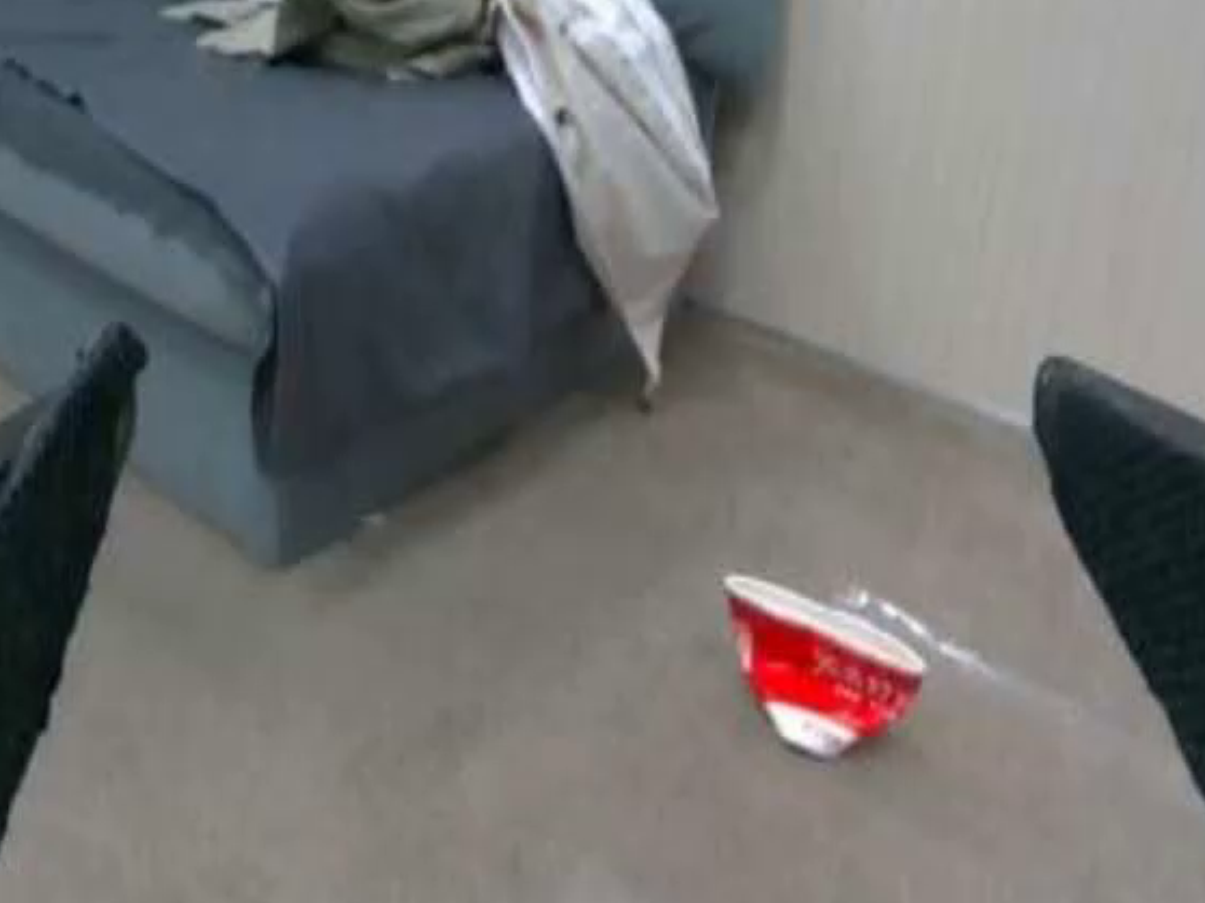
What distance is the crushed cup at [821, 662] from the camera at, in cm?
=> 81.6
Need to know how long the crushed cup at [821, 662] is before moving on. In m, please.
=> 0.132
